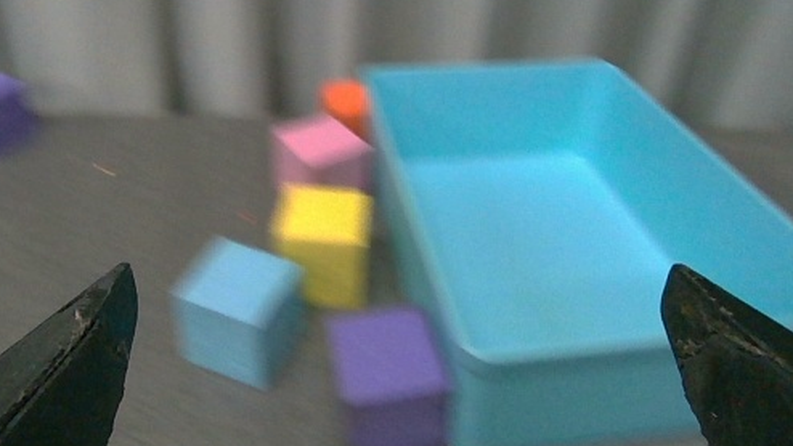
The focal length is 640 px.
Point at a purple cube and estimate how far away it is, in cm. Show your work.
Location: (389, 369)
Edge pixels: (337, 391), (444, 371)
Span in pixels = √((444 - 337)² + (391 - 371)²) = 109 px
Actual span ≈ 5.9 cm
Distance = focal length × actual span / span in pixels = 640 × 5.9 / 109 = 34.6 cm
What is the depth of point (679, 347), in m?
0.095
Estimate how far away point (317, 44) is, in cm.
71.2
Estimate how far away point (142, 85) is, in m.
0.701
